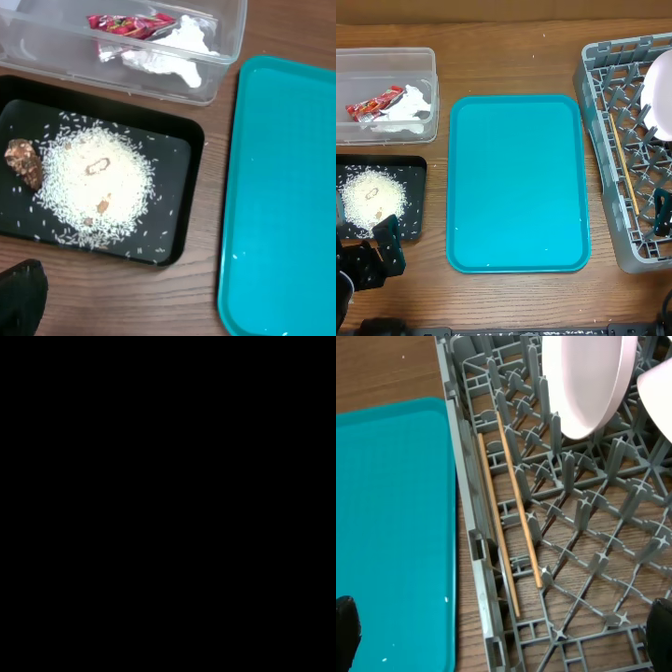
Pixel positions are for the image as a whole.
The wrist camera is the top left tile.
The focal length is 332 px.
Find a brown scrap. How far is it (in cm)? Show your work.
Pixel: (23, 160)
Edges: (9, 142), (42, 179)
Apparent size = √((42 - 9)² + (179 - 142)²) = 50 px
Real size ≈ 6.0 cm
Distance = focal length × real size / apparent size = 332 × 6.0 / 50 = 39.8 cm
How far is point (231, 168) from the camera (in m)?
0.44
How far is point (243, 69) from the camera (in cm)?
51.1
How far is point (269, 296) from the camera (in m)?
0.40
